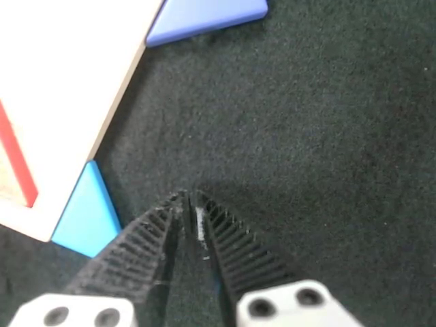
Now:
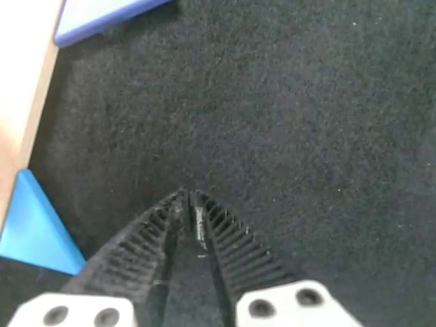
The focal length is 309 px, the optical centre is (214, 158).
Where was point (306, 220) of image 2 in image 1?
[351, 247]
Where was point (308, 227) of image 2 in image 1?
[352, 255]
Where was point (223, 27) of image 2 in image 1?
[303, 52]
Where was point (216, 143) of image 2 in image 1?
[279, 161]
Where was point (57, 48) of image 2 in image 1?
[144, 48]
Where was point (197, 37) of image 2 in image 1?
[277, 57]
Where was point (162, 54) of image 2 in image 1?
[241, 68]
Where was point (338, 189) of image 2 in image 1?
[386, 222]
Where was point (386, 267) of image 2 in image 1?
[416, 301]
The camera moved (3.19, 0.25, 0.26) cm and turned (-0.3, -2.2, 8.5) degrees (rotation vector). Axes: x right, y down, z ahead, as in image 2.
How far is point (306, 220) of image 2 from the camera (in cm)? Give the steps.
Same point in image 1: (351, 247)
Lens distortion: small
Corrected for the turn = (351, 247) rotated by (0.3, 2.2, -8.5) degrees = (377, 224)
Disparity in x = 377 − 306 = 71 px
Pixels from centre = 377 − 214 = 163 px
Depth = (focal length × move right − pixels from centre × move ahead) ÷ disparity = (309 × 3.19 − 163 × 0.26) ÷ 71 = (985.71 − 42.38) ÷ 71 = 943.33 ÷ 71 = 13.3 cm
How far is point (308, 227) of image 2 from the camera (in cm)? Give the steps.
Same point in image 1: (352, 255)
Lens distortion: small
Corrected for the turn = (352, 255) rotated by (0.3, 2.2, -8.5) degrees = (379, 232)
Disparity in x = 379 − 308 = 71 px
Pixels from centre = 379 − 214 = 165 px
Depth = (focal length × move right − pixels from centre × move ahead) ÷ disparity = (309 × 3.19 − 165 × 0.26) ÷ 71 = (985.71 − 42.9) ÷ 71 = 942.81 ÷ 71 = 13.3 cm
